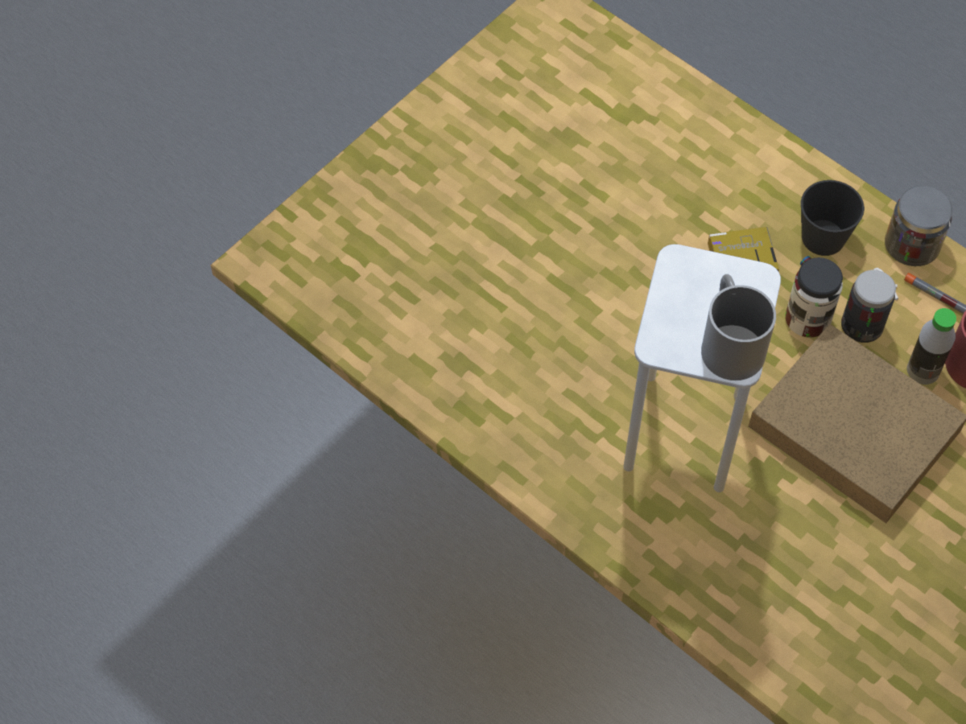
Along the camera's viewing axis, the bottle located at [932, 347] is 254 cm out.
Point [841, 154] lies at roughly 388 cm from the camera.
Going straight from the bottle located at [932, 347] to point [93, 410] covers 170 cm.
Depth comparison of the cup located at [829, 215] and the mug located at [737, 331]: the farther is the cup.
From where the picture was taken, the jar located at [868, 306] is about 257 cm away.
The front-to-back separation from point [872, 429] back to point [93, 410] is 103 cm.
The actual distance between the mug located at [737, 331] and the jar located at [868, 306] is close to 35 cm.
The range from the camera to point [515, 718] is 325 cm.
